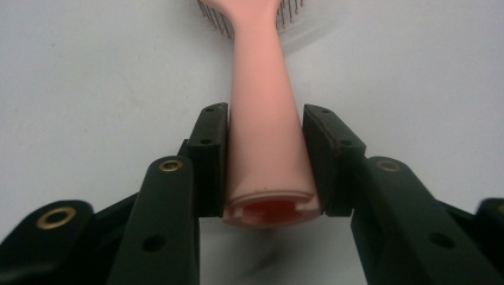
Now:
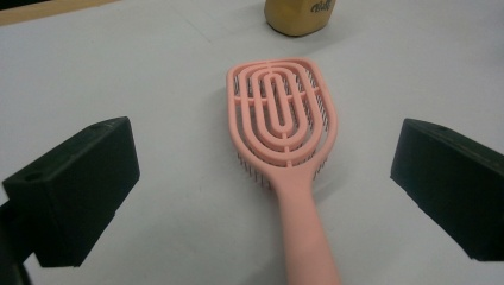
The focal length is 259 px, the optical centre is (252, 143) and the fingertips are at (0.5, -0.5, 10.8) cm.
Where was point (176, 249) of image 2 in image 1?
[121, 106]
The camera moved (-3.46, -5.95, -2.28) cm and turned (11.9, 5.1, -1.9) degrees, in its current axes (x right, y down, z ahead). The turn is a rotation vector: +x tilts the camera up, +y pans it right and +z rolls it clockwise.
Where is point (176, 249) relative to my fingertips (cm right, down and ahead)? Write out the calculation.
Match in image 1: (121, 106)
Lens distortion: small
Without the rotation = (121, 106) rotated by (-11.9, -5.1, 1.9) degrees = (93, 155)
Parallax in y = 155 - 249 = -94 px
Pixels from centre = 155 - 143 = 12 px
Depth = (focal length * move down - pixels from centre * move ahead) / parallax = (259 * (-5.95) - 12 * (-2.28)) / (-94) = (-1541.05 - (-27.36)) / (-94) = -1513.69 / (-94) = 16.1 cm
Right of the camera = (x - centre x) * depth / focal length = (176 - 252) * 16.1 / 259 = -4.7 cm
Down from the camera = (y - centre y) * depth / focal length = (249 - 143) * 16.1 / 259 = 6.6 cm
From the fingertips = (right, down, depth) - fingertips = (-4.7, 6.6, 16.1) - (0.5, -0.5, 10.8) = (-5.2, 7.1, 5.3) cm
Between the fingers? no
